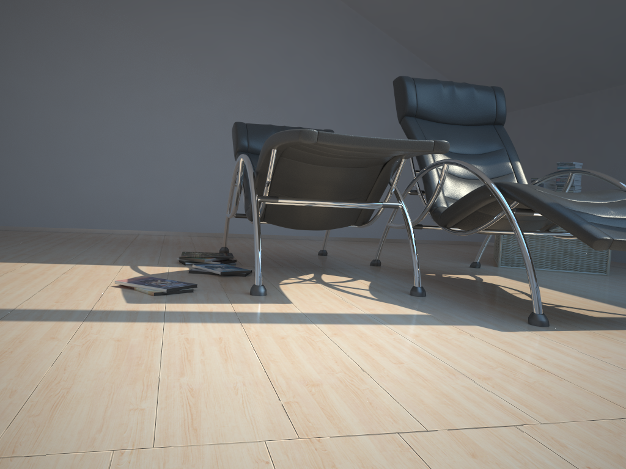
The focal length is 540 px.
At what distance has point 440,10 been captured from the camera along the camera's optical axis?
16.0 ft

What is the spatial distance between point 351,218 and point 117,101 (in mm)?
3213

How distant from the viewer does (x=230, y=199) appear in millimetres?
3702

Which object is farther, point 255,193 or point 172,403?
point 255,193

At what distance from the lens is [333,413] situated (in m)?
1.09

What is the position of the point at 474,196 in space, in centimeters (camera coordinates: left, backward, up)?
(-76, -256, 18)

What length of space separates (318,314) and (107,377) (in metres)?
0.94

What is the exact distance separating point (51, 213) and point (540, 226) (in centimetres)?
433

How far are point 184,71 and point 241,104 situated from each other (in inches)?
25.0

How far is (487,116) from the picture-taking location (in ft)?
11.6

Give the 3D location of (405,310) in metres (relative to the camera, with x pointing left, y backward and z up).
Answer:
(-0.37, -2.19, -0.31)

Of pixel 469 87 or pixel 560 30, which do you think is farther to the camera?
pixel 560 30

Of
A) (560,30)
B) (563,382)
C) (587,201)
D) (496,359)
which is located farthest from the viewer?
(560,30)

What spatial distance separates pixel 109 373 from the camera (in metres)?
1.26

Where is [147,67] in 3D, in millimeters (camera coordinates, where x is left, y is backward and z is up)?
(1605, -5260, 1622)

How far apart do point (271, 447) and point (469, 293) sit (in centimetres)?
198

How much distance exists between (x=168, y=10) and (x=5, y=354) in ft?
15.3

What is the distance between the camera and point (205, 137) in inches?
214

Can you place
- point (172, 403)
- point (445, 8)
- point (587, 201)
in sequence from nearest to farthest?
point (172, 403), point (587, 201), point (445, 8)

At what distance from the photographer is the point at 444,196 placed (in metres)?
3.04

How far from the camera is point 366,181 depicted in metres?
2.84

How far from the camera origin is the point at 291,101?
563 cm

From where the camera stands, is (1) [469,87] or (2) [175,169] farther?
(2) [175,169]
